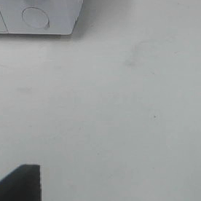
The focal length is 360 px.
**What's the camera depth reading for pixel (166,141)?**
415 millimeters

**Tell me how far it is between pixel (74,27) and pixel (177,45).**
161 millimeters

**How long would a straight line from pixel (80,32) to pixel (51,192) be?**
260 millimeters

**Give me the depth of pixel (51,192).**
392 millimeters

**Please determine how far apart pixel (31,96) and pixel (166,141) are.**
185 millimeters

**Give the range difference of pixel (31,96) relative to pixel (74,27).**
-84 millimeters

